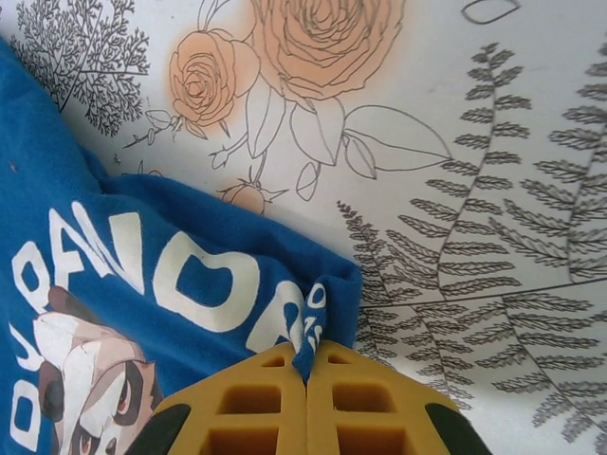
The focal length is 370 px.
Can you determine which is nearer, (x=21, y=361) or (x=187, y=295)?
(x=187, y=295)

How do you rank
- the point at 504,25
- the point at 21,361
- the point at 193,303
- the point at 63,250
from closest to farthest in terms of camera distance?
the point at 504,25, the point at 193,303, the point at 63,250, the point at 21,361

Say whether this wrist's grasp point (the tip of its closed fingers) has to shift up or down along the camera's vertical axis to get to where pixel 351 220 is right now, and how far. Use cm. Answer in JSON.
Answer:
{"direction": "up", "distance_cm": 3.6}

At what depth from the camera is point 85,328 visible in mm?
136

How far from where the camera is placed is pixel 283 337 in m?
0.095

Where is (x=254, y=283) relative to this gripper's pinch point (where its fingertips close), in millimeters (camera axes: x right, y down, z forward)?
(-14, -19, 5)

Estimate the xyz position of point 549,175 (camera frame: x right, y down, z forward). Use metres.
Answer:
(0.047, -0.010, 0.071)

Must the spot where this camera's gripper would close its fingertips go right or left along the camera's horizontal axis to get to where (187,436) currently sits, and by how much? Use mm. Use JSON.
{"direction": "left", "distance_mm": 18}

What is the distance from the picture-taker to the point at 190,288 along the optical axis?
101mm

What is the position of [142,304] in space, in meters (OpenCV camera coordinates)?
(-0.048, 0.023, 0.111)

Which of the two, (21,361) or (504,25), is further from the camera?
(21,361)

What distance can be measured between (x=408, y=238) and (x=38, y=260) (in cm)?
13.2

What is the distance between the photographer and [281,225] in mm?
104

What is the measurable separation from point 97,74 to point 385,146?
4.28 inches

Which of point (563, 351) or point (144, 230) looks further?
point (144, 230)

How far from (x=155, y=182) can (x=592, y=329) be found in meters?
0.119

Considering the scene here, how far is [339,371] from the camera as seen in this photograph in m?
0.075

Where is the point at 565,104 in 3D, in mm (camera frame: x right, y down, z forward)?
(47, -22, 67)

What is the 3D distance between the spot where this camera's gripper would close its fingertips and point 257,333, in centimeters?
1.5

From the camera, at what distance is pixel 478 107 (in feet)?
0.242

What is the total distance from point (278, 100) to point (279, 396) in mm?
70

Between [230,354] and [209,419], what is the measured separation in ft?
0.141

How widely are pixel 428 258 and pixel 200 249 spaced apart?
6.1 cm

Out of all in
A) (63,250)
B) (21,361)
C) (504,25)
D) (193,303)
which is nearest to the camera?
(504,25)

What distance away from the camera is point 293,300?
9.3cm

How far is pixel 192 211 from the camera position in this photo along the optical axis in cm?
11.4

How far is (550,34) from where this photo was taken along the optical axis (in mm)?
65
